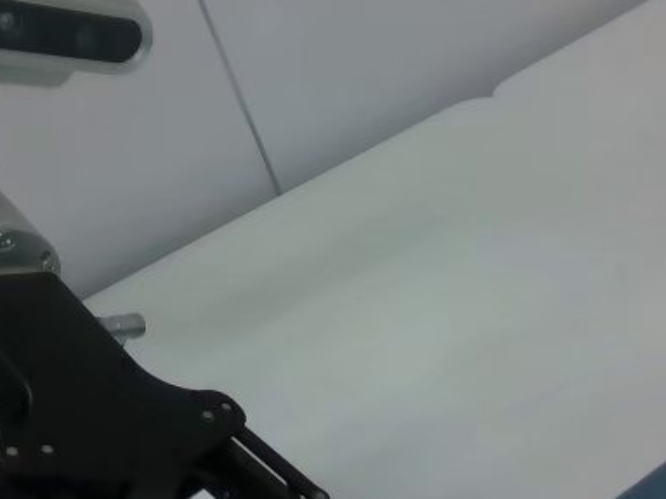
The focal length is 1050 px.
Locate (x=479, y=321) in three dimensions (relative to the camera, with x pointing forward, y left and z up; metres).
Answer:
(0.553, -0.076, -0.038)

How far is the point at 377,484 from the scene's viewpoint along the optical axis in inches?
18.40

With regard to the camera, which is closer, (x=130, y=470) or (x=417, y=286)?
(x=130, y=470)

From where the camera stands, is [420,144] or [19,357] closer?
[19,357]

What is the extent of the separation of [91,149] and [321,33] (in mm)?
188

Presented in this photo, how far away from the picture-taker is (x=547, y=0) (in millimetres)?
854

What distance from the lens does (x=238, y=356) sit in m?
0.61

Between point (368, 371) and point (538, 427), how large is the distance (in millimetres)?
111

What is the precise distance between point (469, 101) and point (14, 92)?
34.5 centimetres

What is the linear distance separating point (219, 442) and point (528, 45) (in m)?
0.61

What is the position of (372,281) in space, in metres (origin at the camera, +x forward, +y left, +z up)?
(0.631, -0.023, -0.019)

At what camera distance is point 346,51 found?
78.5 centimetres

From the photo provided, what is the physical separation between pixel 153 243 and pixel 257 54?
0.512 feet

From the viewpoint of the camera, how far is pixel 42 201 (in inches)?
28.17

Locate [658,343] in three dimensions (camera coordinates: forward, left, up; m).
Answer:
(0.486, -0.146, -0.043)

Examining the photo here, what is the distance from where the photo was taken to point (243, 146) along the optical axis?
2.533 ft

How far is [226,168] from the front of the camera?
0.77m

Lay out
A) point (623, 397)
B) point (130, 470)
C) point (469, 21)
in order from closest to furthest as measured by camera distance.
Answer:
point (130, 470) < point (623, 397) < point (469, 21)

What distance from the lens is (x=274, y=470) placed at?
1.058 ft

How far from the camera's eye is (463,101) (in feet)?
2.73

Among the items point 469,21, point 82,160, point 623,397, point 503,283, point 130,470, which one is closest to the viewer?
point 130,470

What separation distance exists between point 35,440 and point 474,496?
0.694 feet

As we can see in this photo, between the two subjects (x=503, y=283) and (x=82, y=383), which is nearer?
(x=82, y=383)
